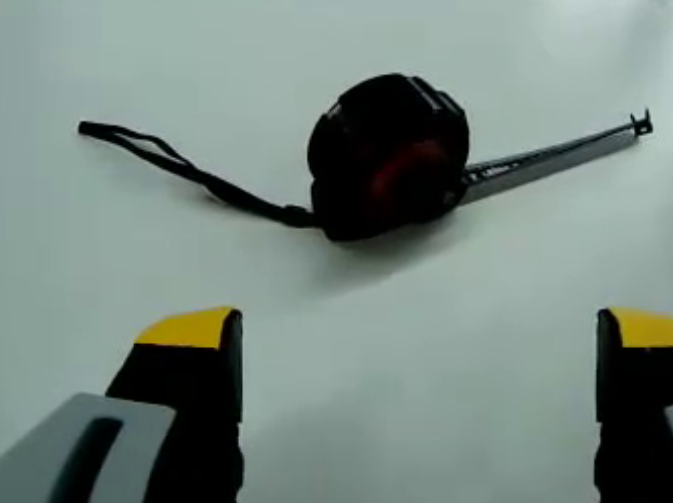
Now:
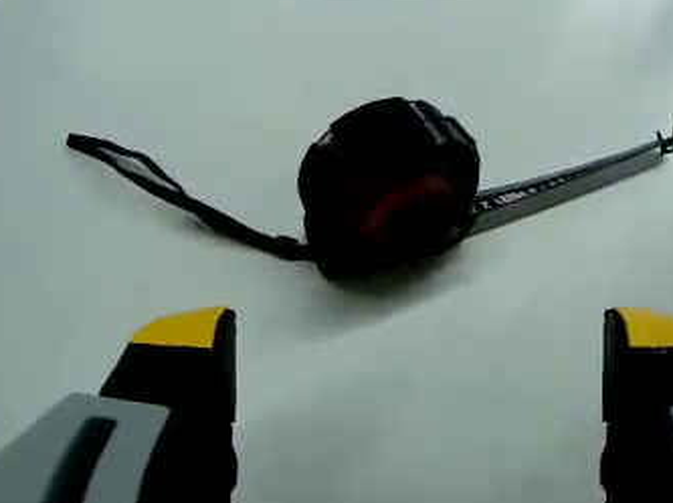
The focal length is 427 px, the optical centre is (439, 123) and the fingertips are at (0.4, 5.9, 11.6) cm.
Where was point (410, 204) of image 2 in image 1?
[411, 166]
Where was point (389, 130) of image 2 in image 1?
[390, 102]
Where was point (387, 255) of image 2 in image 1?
[389, 216]
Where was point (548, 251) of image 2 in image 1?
[534, 220]
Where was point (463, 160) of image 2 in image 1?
[456, 128]
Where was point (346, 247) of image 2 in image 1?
[351, 212]
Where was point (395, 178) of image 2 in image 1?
[396, 145]
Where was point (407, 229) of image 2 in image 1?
[408, 188]
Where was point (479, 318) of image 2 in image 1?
[473, 283]
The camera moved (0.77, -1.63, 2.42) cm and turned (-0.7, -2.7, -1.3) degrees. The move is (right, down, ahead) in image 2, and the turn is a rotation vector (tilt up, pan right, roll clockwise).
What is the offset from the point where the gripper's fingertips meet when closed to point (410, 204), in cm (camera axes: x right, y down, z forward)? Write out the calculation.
Match in image 1: (411, 166)
Lens distortion: small
With the camera's turn undone = (411, 166) rotated by (0.7, 2.7, 1.3) degrees = (430, 160)
Shift in y = 160 − 204 = -44 px
Pixels from centre = 160 − 123 = 37 px
Depth = (focal length × move down − pixels from centre × move ahead) ÷ shift = (427 × (-1.63) − 37 × 2.42) ÷ (-44) = (-696.01 − 89.54) ÷ (-44) = -785.55 ÷ (-44) = 17.9 cm
Right of the camera = (x − centre x) × depth ÷ focal length = (410 − 439) × 17.9 ÷ 427 = -1.2 cm
Down from the camera = (y − centre y) × depth ÷ focal length = (204 − 123) × 17.9 ÷ 427 = 3.4 cm
From the fingertips = (right, down, depth) − fingertips = (-1.2, 3.4, 17.9) − (0.4, 5.9, 11.6) = (-1.6, -2.5, 6.3) cm
Between the fingers? no
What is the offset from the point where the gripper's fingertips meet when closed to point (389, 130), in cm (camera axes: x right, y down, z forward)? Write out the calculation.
Match in image 1: (390, 102)
Lens distortion: small
With the camera's turn undone = (390, 102) rotated by (0.7, 2.7, 1.3) degrees = (411, 96)
Shift in y = 96 − 130 = -34 px
Pixels from centre = 96 − 123 = -27 px
Depth = (focal length × move down − pixels from centre × move ahead) ÷ shift = (427 × (-1.63) − (-27) × 2.42) ÷ (-34) = (-696.01 − (-65.34)) ÷ (-34) = -630.67 ÷ (-34) = 18.5 cm
Right of the camera = (x − centre x) × depth ÷ focal length = (389 − 439) × 18.5 ÷ 427 = -2.2 cm
Down from the camera = (y − centre y) × depth ÷ focal length = (130 − 123) × 18.5 ÷ 427 = 0.3 cm
From the fingertips = (right, down, depth) − fingertips = (-2.2, 0.3, 18.5) − (0.4, 5.9, 11.6) = (-2.6, -5.6, 6.9) cm
Between the fingers? no
